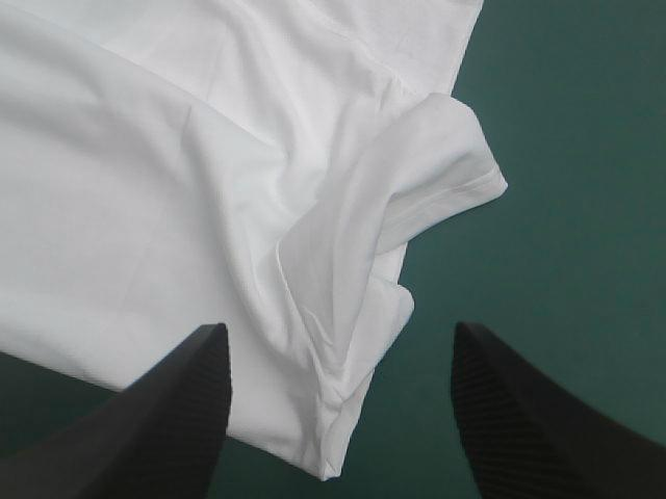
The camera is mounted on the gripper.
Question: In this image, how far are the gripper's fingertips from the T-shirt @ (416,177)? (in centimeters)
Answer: The gap between the jaw tips and the T-shirt @ (416,177) is about 18.6 cm.

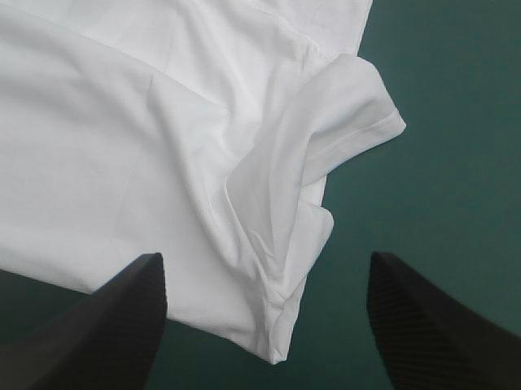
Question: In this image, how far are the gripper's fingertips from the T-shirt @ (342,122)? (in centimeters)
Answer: The gap between the jaw tips and the T-shirt @ (342,122) is about 20.1 cm.

